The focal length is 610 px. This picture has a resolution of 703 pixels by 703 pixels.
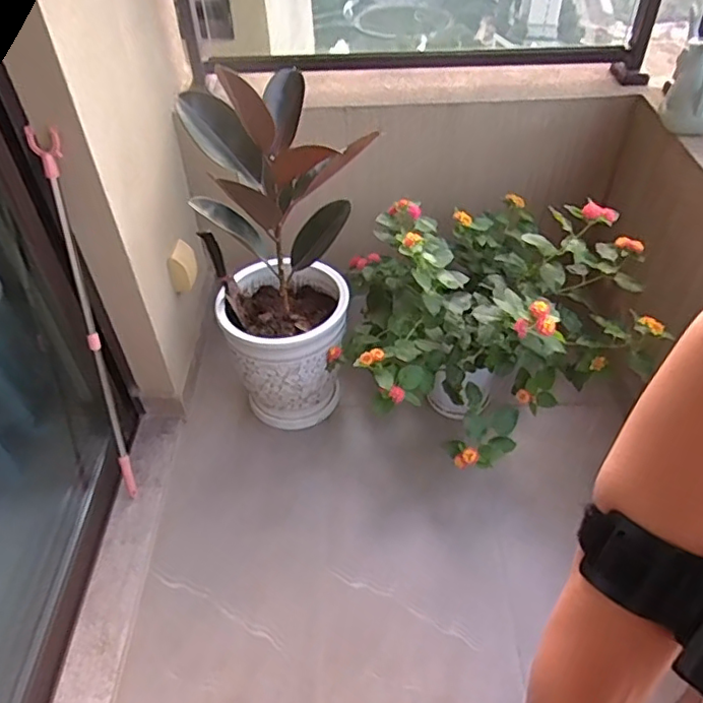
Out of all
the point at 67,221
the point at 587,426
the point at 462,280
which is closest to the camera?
the point at 67,221

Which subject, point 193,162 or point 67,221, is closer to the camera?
point 67,221

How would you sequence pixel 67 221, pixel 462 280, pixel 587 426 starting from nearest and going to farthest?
pixel 67 221
pixel 462 280
pixel 587 426

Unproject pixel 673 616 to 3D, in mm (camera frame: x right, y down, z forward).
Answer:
(143, 118, 269)

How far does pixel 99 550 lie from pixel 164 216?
29.10 inches

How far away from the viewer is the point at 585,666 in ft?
0.91

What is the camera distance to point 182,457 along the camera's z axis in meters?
1.40

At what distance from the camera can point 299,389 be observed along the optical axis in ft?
4.44

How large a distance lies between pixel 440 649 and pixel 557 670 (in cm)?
97.6

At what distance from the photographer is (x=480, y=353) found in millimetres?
1258

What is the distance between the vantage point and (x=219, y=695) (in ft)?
3.66

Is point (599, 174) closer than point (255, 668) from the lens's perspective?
No

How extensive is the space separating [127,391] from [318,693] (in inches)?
30.56

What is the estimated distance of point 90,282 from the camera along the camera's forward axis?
47.26 inches

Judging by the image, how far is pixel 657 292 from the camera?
1.17 m

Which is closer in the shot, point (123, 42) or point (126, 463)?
point (123, 42)

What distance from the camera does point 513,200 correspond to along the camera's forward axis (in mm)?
1336

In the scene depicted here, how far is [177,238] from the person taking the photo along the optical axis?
141.8 centimetres

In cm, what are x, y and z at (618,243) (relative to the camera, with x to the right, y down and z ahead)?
(51.3, -20.8, 116.7)

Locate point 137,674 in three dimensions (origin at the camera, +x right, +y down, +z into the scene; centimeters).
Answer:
(-39.7, 59.9, 112.6)

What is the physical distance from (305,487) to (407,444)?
0.26 meters

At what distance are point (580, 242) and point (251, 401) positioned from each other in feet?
2.71

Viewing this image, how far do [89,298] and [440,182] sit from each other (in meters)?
0.83
